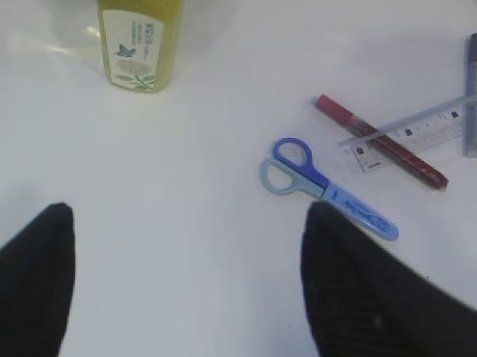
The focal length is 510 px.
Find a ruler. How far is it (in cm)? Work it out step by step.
Location: (436, 125)
Opposite edges: (419, 112), (432, 146)
Apparent span = √((432 - 419)² + (146 - 112)²) = 36 px
Physical span ≈ 3.4 cm
Distance from the camera = focal length · physical span / apparent span = 510 · 3.4 / 36 = 48.2 cm
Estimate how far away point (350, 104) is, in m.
0.47
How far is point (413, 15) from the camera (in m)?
0.52
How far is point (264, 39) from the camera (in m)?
0.50
